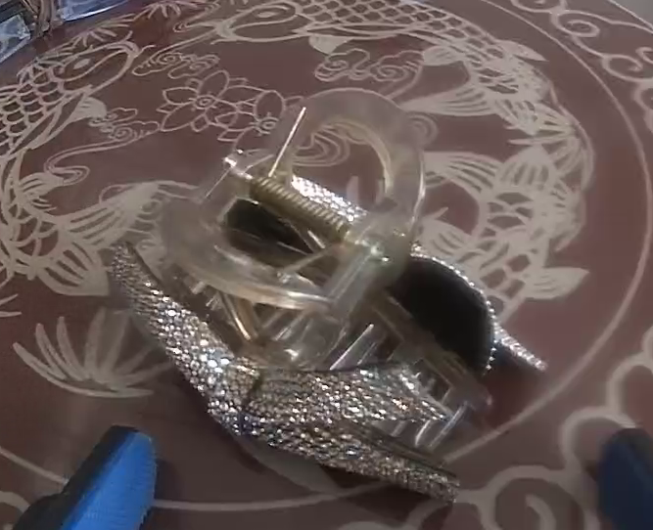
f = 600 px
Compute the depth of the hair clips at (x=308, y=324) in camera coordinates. 0.112 metres or so.
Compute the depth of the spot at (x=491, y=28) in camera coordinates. 0.215 metres or so.
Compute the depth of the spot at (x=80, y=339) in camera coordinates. 0.141 metres or so.
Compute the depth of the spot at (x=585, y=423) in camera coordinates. 0.119 metres or so.
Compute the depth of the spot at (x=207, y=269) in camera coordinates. 0.122 metres or so.
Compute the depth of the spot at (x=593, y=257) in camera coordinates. 0.146 metres or so.
